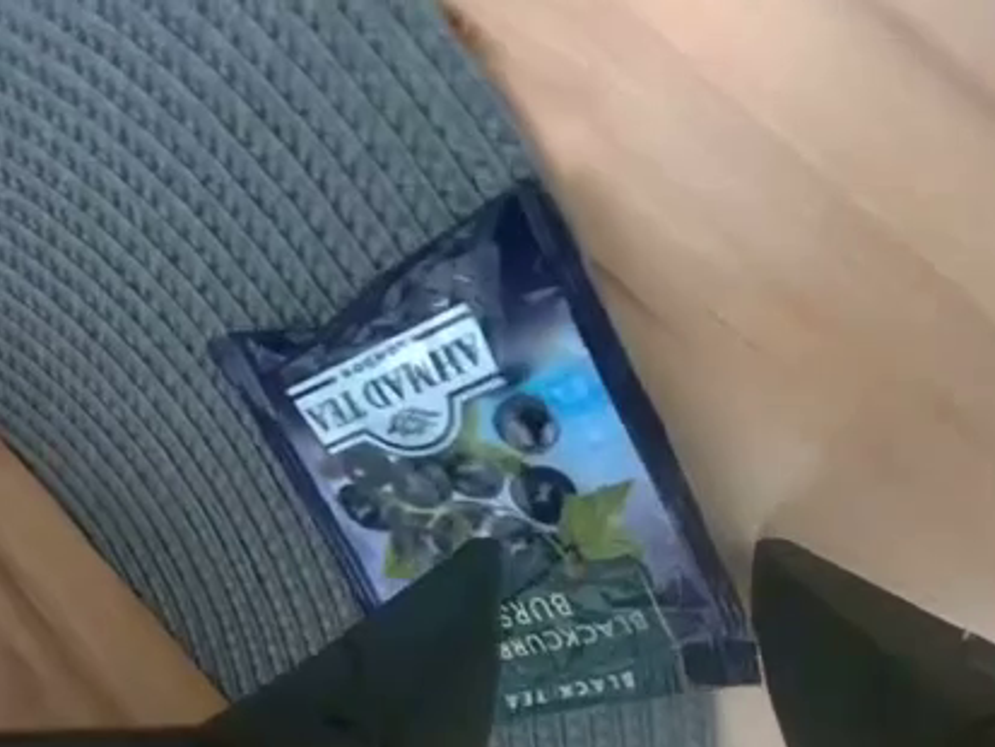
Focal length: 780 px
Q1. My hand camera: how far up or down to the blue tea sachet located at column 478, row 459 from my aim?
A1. Up 1.5 centimetres.

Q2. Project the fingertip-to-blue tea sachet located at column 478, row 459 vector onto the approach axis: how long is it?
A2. 0.5 centimetres.

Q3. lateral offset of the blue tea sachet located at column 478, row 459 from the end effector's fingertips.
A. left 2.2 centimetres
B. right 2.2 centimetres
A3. A. left 2.2 centimetres

